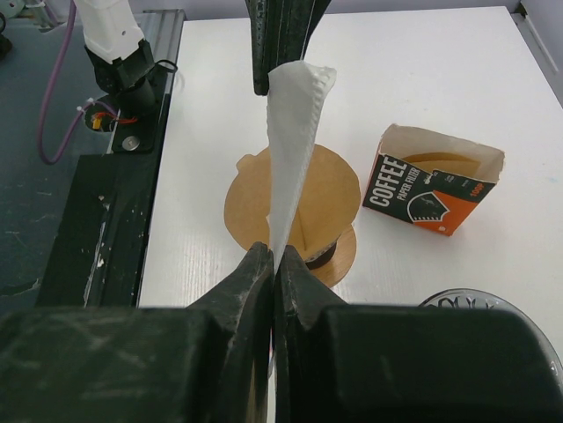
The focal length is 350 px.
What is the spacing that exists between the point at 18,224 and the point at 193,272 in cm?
29.0

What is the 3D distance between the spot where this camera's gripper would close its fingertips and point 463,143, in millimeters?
362

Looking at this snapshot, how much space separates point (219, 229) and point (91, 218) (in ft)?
0.654

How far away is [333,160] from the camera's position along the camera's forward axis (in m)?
0.279

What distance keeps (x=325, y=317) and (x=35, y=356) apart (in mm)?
27

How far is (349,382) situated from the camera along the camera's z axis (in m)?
0.029

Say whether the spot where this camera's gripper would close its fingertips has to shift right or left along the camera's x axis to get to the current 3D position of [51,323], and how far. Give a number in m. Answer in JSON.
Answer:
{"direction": "left", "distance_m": 0.019}

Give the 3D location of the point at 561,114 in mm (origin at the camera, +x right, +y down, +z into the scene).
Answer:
(492, -165, 595)

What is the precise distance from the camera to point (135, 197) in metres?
0.537

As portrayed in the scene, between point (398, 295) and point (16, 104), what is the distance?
744 millimetres

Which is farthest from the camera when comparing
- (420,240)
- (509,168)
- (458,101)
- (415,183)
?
(458,101)

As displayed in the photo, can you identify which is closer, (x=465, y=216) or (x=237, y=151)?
(x=465, y=216)

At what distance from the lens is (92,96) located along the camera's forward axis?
64.5cm

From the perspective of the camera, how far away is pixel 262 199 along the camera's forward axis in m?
0.299

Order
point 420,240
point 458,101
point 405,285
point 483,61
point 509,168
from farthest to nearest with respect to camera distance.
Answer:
1. point 483,61
2. point 458,101
3. point 509,168
4. point 420,240
5. point 405,285

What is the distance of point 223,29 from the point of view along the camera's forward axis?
0.730 metres

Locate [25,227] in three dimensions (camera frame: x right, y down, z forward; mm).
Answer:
(-387, 29, 519)

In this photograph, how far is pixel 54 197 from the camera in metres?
0.542

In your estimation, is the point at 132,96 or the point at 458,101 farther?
the point at 458,101

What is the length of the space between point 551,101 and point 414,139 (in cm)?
37.4

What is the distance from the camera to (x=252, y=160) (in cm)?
28.8

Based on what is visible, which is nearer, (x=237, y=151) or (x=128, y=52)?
(x=128, y=52)

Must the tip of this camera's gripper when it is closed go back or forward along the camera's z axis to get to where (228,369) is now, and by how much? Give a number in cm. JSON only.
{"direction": "back", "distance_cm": 10.0}

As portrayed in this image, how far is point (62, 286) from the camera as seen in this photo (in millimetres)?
472

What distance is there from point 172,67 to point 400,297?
0.581m

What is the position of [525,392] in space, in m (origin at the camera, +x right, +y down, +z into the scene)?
(0.021, 0.015, 0.029)

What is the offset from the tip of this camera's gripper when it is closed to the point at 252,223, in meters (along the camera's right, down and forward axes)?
(-0.019, -0.007, 0.131)
